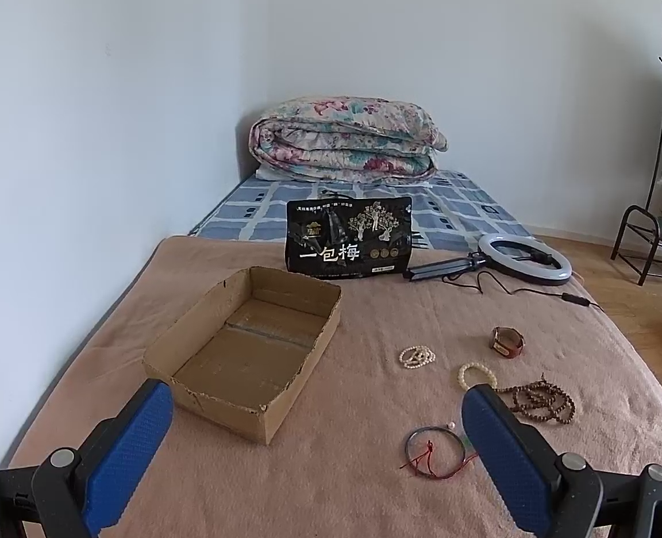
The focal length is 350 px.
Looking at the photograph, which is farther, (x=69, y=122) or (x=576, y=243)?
(x=576, y=243)

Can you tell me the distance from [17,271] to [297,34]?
5.276 feet

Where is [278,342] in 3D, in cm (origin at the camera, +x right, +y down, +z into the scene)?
(-7.3, 10.2, 48.3)

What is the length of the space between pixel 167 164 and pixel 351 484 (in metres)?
0.731

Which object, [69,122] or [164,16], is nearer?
[69,122]

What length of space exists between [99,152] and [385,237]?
0.531 m

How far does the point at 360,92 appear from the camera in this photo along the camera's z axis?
157.4cm

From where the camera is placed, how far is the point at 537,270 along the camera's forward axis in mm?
680

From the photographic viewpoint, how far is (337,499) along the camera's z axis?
0.288 meters

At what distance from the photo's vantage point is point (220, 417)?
327 mm

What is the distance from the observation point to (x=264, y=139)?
1.226 m

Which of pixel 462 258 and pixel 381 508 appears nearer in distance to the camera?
pixel 381 508

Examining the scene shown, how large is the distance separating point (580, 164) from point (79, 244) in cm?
229.8

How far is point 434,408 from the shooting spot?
39.3 centimetres

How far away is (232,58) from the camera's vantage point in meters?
1.041

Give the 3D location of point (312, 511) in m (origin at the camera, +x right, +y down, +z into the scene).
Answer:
(-0.015, 0.227, 0.275)

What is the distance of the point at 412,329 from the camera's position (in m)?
0.534

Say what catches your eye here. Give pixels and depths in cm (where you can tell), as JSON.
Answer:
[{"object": "red-and-blue cord bracelet", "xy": [437, 450]}, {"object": "black snack bag", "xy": [350, 238], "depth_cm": 63.9}, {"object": "folded quilt", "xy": [347, 140], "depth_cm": 125.7}, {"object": "empty cardboard box", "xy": [250, 353], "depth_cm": 45.9}, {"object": "small pearl bracelet", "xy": [416, 357]}, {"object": "cream bead bracelet", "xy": [477, 376]}]
